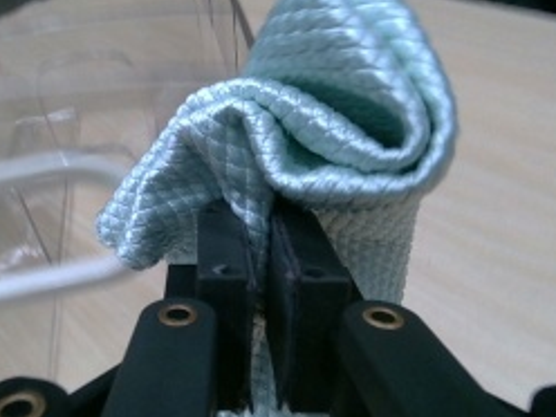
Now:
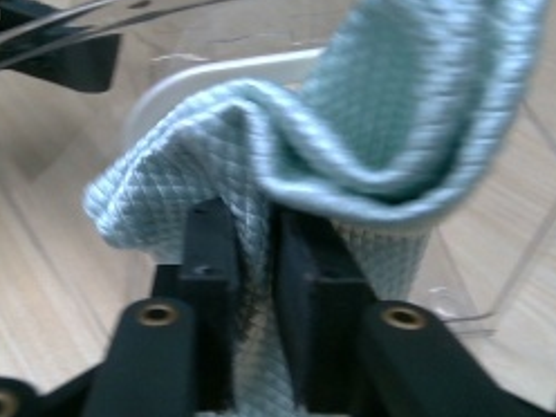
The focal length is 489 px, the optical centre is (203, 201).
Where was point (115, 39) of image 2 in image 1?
out of view
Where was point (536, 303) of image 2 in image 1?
hidden
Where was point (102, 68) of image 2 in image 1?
out of view
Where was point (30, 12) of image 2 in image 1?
out of view
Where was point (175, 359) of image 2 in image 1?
on the gripper
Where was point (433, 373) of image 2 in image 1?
on the gripper
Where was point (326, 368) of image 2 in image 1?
on the gripper
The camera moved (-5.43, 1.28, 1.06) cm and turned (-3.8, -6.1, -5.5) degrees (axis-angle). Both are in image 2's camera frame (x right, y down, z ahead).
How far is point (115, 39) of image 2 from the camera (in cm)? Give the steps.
Same point in image 1: out of view, so can't triangulate
Estimated depth ≈ 16.3 cm
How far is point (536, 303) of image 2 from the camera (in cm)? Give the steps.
Same point in image 1: hidden, so can't triangulate
Estimated depth ≈ 19.4 cm
